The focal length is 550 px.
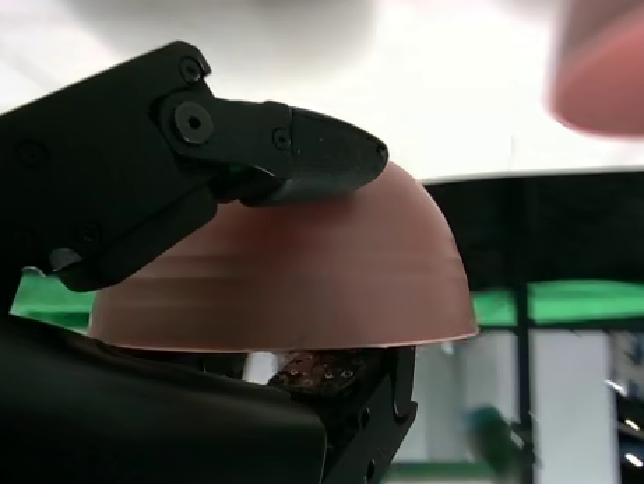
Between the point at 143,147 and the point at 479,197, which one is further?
the point at 479,197

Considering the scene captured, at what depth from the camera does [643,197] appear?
2.353 feet

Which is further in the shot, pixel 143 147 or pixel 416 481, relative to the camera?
pixel 416 481

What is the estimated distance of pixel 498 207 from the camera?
33.32 inches

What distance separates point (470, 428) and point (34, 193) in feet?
4.617

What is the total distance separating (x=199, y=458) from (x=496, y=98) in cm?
32.8

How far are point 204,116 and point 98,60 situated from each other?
0.808 ft

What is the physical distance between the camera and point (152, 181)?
0.280ft

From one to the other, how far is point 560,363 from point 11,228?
1.792 metres

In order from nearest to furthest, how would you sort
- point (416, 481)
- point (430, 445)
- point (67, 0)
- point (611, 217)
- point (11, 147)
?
point (11, 147) → point (67, 0) → point (611, 217) → point (416, 481) → point (430, 445)

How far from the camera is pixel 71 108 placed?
0.077 meters

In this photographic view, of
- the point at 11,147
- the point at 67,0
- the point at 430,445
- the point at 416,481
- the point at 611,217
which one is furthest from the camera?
the point at 430,445

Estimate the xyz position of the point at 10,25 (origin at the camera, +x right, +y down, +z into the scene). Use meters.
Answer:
(-0.147, -0.102, 0.267)

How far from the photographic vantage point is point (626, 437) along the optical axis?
447.1 centimetres

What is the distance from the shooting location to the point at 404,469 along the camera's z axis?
1208 mm

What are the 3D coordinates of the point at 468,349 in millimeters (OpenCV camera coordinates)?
(468, 342, 1733)

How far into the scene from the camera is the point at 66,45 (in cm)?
28.6

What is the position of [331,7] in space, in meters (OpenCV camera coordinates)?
(0.004, -0.105, 0.253)

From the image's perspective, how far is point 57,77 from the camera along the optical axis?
1.056 ft

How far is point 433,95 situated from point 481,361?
1518 mm

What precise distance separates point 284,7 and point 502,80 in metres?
0.141

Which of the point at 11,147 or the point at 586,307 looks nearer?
the point at 11,147

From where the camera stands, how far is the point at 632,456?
14.543 feet
